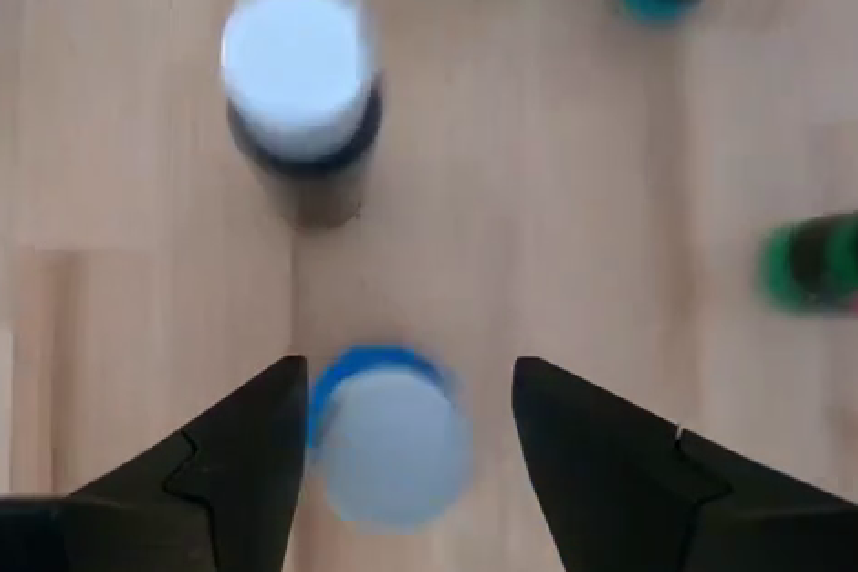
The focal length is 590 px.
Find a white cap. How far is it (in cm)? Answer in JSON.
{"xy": [296, 33], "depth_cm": 9.9}
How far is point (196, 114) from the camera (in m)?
0.200
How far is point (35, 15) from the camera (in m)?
0.200
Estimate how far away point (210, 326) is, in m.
0.195
